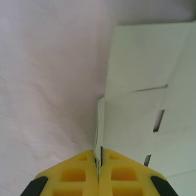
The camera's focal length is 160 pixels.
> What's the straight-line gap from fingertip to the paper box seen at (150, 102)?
about 4.8cm
